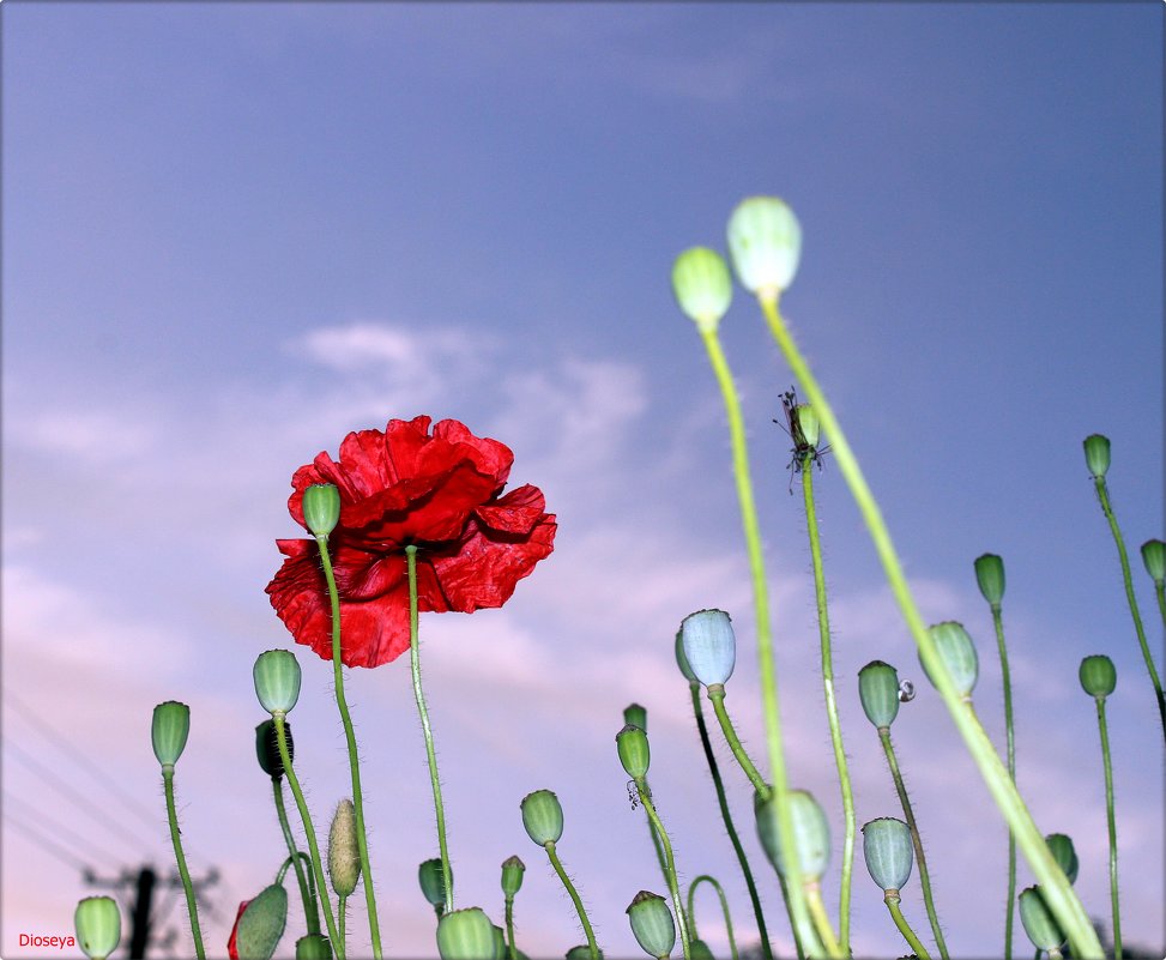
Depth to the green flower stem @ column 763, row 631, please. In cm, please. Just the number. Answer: 33.0
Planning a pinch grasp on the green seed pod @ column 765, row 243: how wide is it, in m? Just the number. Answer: 0.013
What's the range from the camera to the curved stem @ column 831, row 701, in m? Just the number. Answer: 0.477
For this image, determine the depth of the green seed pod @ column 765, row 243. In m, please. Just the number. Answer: 0.355
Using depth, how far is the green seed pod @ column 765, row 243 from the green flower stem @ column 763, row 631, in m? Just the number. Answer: 0.074
